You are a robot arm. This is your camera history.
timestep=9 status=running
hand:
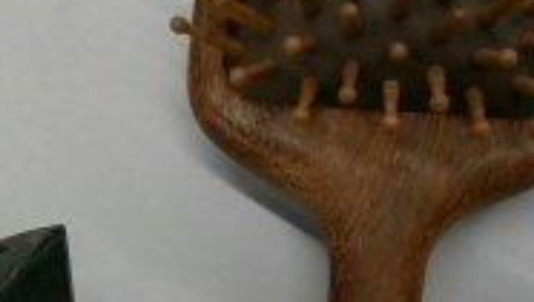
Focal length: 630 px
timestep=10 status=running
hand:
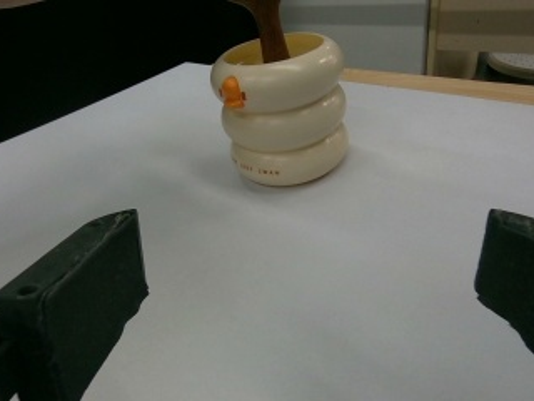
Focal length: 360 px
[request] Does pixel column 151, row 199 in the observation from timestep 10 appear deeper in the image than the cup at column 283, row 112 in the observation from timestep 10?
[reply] Yep.
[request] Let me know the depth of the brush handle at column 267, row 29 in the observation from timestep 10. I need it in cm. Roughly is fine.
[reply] Somewhere near 27 cm.
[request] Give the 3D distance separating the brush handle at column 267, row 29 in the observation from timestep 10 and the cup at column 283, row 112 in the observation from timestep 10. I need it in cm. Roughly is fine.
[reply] That's roughly 7 cm.
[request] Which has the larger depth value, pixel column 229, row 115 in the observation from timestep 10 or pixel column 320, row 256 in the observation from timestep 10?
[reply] I'd go with pixel column 229, row 115 in the observation from timestep 10.
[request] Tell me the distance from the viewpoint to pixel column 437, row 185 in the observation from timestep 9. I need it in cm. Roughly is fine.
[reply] Looks like 12 cm.
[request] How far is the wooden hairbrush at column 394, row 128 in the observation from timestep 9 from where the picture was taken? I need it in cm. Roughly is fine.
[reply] Approximately 12 cm.
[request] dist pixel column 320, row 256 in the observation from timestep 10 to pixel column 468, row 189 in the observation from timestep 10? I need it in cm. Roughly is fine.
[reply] I'd say 12 cm.
